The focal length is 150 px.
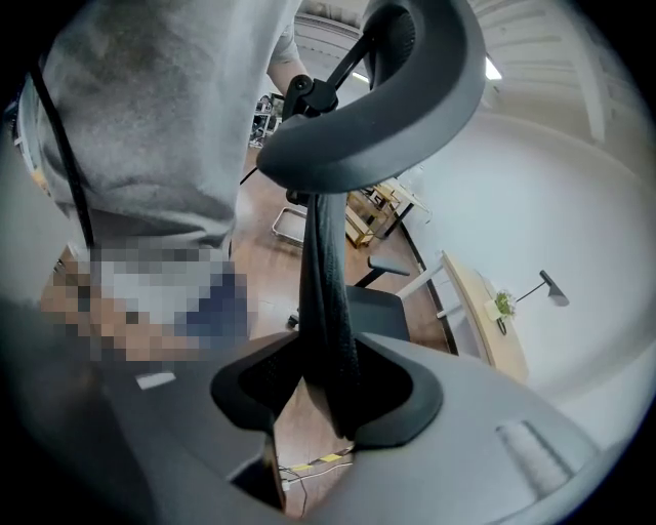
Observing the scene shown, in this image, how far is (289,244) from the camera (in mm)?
1418

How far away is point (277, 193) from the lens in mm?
1919

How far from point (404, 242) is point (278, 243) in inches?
81.59

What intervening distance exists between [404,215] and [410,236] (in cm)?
68.8

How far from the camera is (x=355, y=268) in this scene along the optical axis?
1547 millimetres

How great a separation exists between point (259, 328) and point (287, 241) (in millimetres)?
821

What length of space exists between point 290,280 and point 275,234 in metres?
0.52

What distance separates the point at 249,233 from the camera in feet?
4.32

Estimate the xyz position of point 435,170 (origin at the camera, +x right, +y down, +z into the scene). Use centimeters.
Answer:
(190.6, -152.3, 224.9)

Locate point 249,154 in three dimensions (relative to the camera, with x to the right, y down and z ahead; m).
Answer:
(-1.510, -1.941, 2.466)

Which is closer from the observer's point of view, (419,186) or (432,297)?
(432,297)

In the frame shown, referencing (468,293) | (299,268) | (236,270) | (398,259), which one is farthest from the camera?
(398,259)

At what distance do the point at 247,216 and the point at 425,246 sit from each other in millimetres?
2454

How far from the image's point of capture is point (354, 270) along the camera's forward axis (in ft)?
4.98

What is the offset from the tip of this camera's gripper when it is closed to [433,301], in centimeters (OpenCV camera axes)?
(138.2, 55.6, 166.5)

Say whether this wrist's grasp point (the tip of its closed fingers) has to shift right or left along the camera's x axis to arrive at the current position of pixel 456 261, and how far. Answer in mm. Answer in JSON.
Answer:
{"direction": "right", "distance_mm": 891}

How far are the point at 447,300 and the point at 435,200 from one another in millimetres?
1609

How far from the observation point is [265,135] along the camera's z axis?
3.57 m

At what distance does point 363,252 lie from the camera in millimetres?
1774

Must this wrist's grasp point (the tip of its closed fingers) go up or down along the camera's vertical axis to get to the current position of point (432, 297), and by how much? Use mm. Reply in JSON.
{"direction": "down", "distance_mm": 511}

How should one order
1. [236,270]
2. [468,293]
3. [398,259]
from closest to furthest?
[468,293] < [236,270] < [398,259]

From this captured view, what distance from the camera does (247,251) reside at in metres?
1.19

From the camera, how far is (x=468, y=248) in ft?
4.91

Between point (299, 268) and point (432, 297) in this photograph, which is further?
point (432, 297)

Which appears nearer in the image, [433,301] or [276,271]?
[276,271]

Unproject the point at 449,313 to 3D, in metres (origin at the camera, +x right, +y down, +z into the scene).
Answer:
(1.427, 0.680, 1.498)

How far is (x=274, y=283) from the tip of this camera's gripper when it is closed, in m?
1.09
